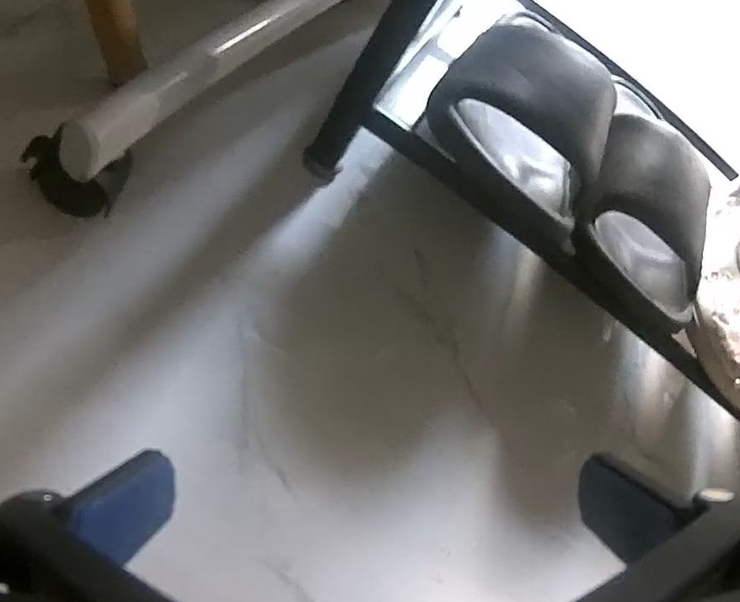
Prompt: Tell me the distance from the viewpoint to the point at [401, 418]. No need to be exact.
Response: approximately 31 cm

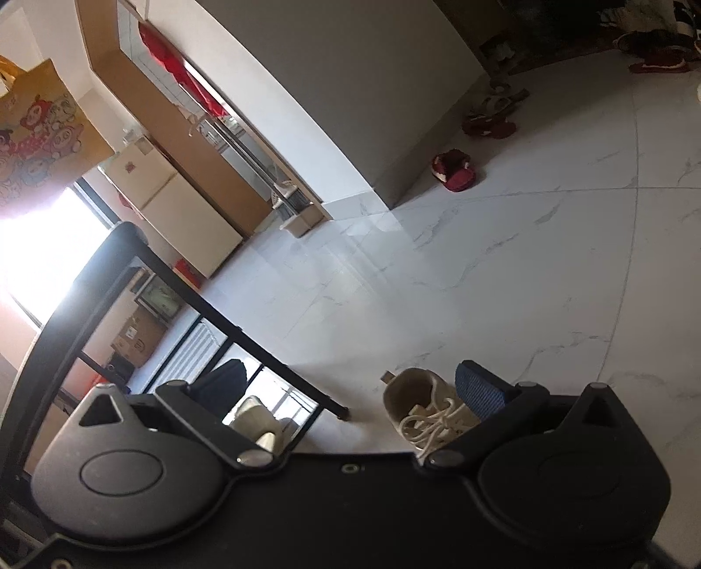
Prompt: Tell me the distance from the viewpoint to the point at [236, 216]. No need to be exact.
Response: approximately 264 cm

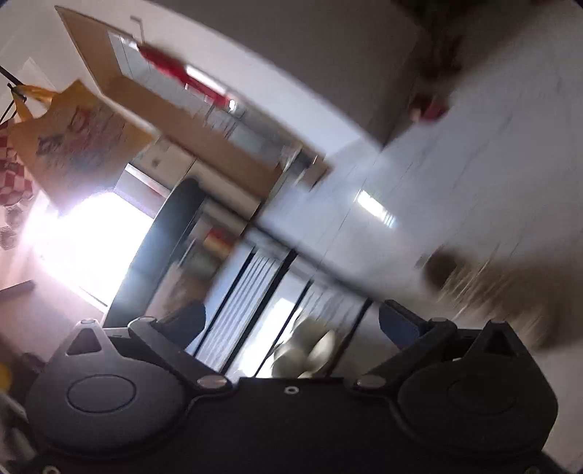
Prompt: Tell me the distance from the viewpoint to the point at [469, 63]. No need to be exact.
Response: approximately 75 cm

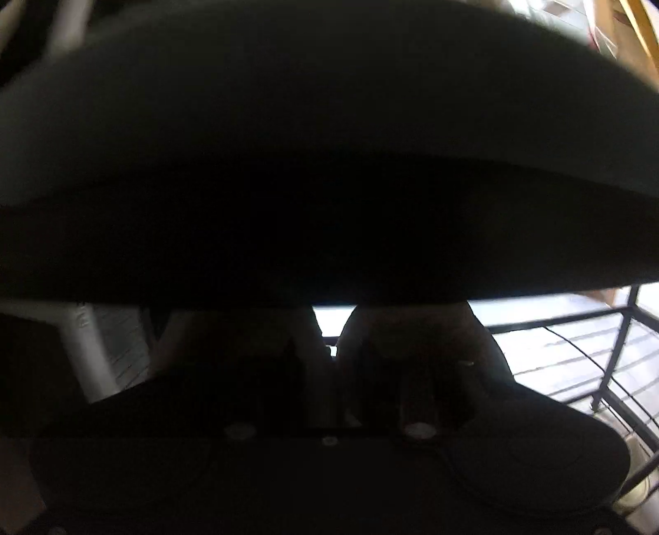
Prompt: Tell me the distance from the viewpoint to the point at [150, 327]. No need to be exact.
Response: approximately 35 cm

